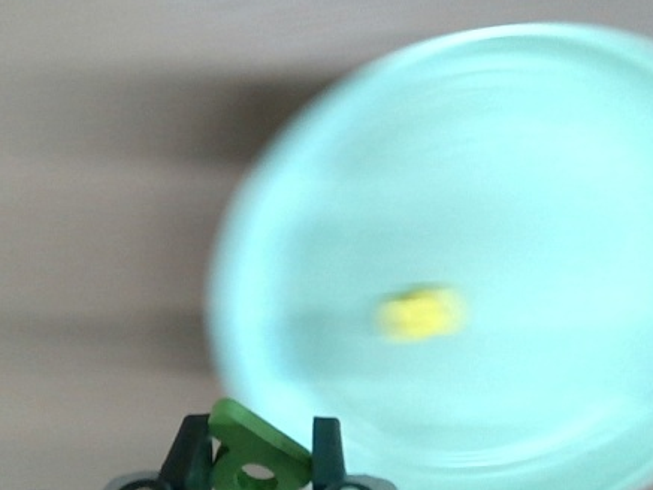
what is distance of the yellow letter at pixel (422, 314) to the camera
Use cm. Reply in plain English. In this image, the depth of the yellow letter at pixel (422, 314) is roughly 22.7 cm.
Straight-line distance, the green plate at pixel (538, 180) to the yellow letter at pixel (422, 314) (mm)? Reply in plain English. From the green plate at pixel (538, 180) to the yellow letter at pixel (422, 314) it is 67 mm.
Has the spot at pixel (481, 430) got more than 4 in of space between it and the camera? Yes
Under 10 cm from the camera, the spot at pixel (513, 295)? No
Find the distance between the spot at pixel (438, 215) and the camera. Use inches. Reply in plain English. In this image, the depth of the spot at pixel (438, 215) is roughly 8.6 in.
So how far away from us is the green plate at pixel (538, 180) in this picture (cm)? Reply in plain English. In camera coordinates, the green plate at pixel (538, 180) has a depth of 21.7 cm.
